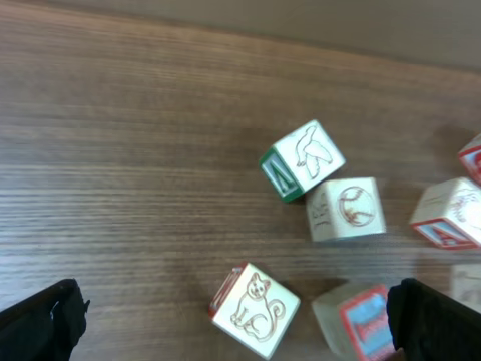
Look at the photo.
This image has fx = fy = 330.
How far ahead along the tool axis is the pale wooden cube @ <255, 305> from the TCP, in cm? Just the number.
3.8
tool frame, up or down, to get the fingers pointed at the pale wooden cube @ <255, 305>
down
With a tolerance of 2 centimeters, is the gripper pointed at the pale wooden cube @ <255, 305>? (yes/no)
No
